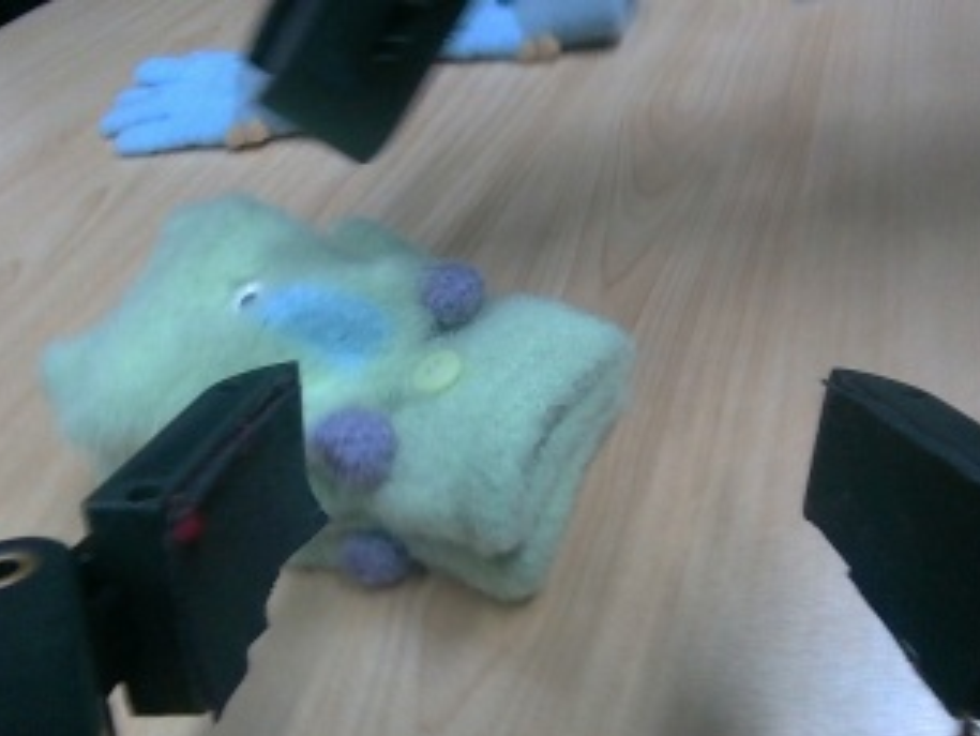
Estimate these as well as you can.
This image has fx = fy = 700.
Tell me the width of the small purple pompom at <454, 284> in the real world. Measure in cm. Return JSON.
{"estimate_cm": 1.3}

